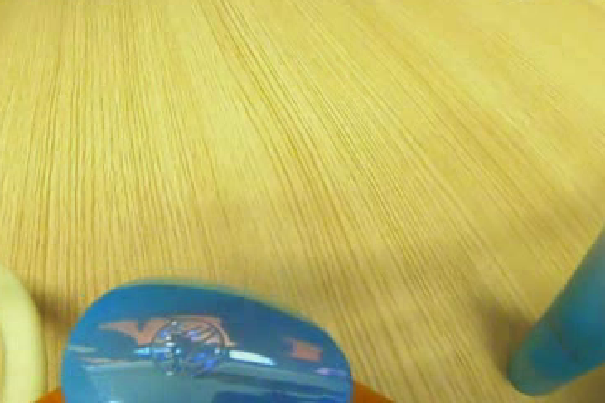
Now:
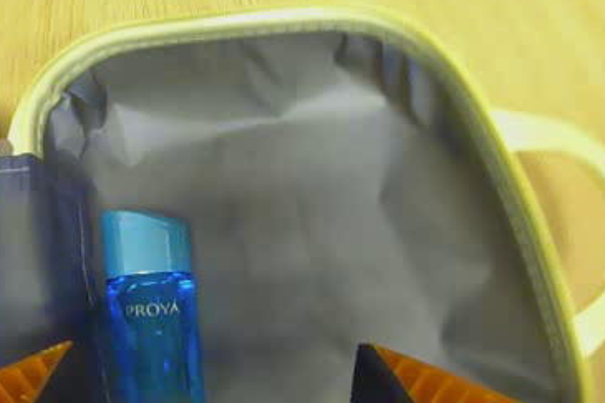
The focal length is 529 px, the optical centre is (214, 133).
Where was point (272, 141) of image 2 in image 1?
out of view
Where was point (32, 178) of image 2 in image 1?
out of view
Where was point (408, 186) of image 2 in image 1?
out of view
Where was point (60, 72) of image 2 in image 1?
out of view
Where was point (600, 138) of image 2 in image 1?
hidden
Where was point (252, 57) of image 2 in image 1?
out of view
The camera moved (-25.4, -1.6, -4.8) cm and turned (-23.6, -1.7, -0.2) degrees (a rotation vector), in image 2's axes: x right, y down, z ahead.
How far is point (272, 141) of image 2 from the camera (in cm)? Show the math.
Match in image 1: out of view, so can't triangulate
Depth ≈ 30.5 cm
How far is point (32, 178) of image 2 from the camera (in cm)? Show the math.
Match in image 1: out of view, so can't triangulate
Depth ≈ 23.4 cm
